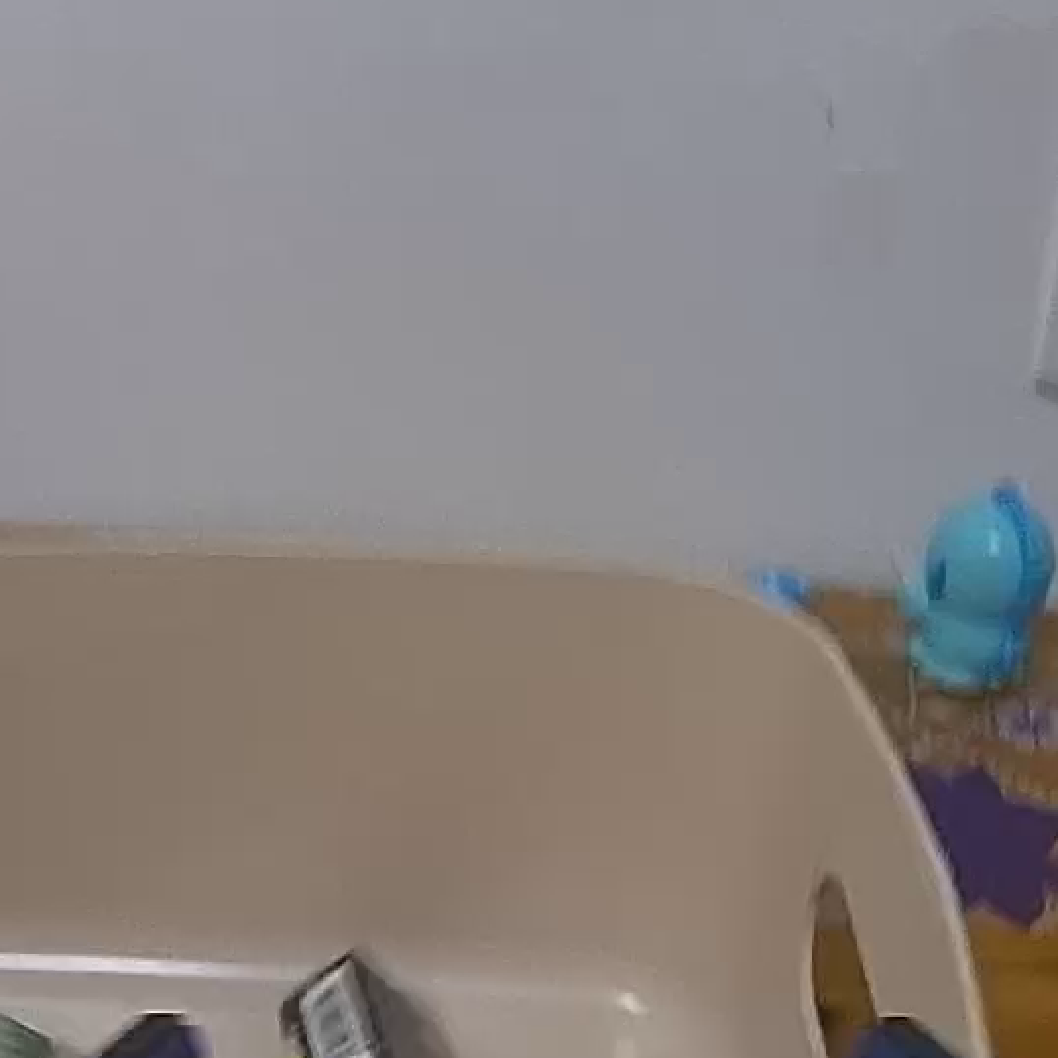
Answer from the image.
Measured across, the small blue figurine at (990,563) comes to 4.3 cm.
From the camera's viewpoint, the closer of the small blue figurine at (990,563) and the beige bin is the beige bin.
